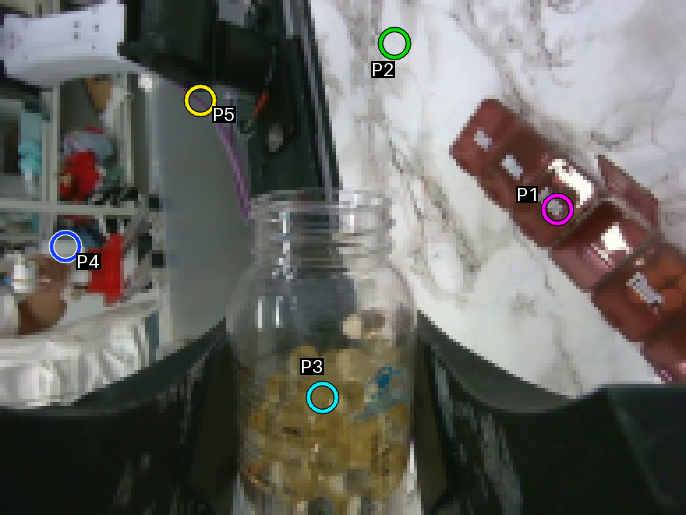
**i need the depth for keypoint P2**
approximately 32.2 centimetres

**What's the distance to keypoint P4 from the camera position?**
approximately 212.3 centimetres

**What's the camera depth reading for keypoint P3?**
approximately 9.3 centimetres

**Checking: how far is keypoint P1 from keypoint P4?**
approximately 245.6 centimetres

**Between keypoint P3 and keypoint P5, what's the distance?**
approximately 64.9 centimetres

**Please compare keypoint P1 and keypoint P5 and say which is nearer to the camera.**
keypoint P1

